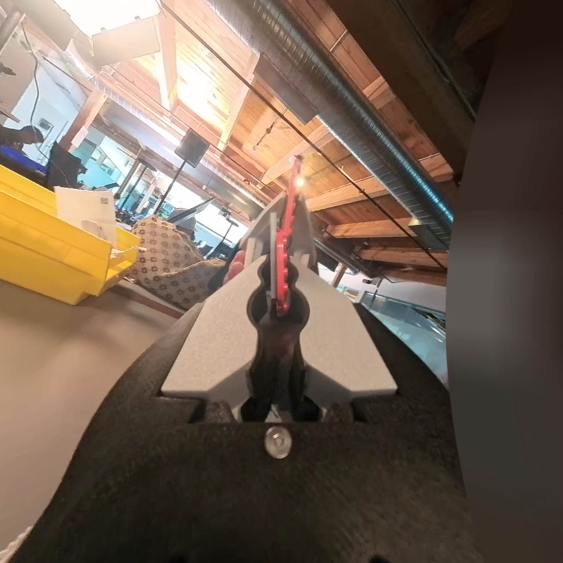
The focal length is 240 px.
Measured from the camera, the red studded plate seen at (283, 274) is 0.119 m away.
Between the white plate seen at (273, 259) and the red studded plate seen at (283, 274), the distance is 0.011 m.
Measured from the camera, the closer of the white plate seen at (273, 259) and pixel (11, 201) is the white plate seen at (273, 259).
